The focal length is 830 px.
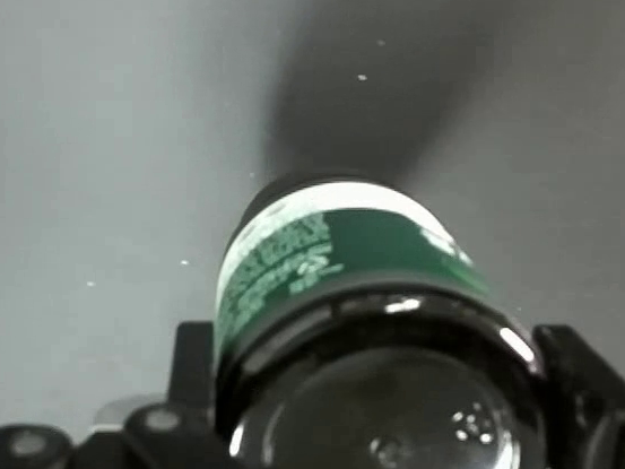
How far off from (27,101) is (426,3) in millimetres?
144

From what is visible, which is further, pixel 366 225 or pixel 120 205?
pixel 120 205

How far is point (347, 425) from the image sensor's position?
0.152 metres

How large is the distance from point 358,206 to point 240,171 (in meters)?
0.124

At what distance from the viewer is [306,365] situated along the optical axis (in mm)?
149

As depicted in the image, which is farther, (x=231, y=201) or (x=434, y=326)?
(x=231, y=201)

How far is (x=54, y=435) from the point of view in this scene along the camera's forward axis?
112 millimetres

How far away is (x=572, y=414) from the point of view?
147mm

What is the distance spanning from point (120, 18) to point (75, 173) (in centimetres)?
5.9

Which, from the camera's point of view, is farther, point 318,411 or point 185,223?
point 185,223

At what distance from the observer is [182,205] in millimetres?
310

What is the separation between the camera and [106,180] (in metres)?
0.305

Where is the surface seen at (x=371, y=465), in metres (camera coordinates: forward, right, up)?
(0.155, 0.011, -0.043)

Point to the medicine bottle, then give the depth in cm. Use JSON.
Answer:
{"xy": [364, 244], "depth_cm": 16.9}

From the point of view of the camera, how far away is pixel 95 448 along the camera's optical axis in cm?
11.8

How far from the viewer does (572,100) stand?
0.306 metres

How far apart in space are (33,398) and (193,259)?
9.3 cm

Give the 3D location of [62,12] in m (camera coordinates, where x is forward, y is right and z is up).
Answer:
(0.284, -0.087, 0.077)
